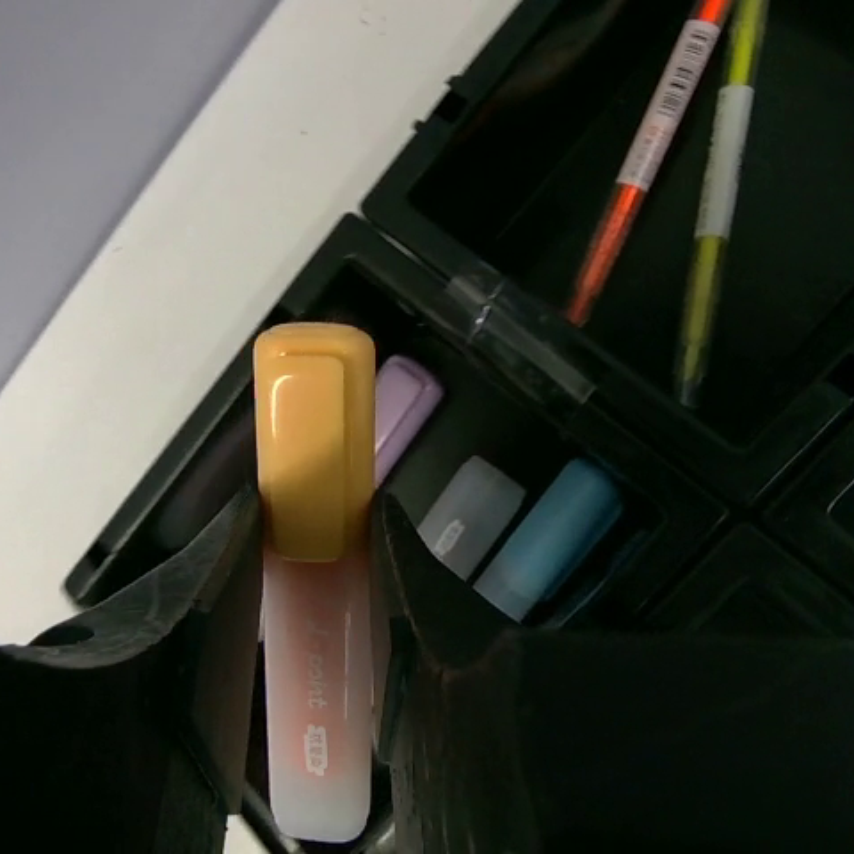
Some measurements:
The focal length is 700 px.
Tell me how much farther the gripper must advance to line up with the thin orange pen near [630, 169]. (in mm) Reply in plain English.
The axial distance from the jaws to the thin orange pen near [630, 169] is 119 millimeters.
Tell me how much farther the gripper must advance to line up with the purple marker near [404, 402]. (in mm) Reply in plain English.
The axial distance from the jaws to the purple marker near [404, 402] is 77 millimeters.
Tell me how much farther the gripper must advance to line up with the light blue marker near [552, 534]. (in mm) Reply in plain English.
The axial distance from the jaws to the light blue marker near [552, 534] is 33 millimeters.
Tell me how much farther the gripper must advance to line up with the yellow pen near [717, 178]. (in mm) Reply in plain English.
The axial distance from the jaws to the yellow pen near [717, 178] is 115 millimeters.
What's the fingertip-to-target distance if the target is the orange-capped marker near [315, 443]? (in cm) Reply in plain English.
The gap between the jaw tips and the orange-capped marker near [315, 443] is about 2.3 centimeters.
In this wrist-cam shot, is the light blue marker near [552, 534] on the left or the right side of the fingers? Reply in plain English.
The side of the gripper that the light blue marker near [552, 534] is on is the right.
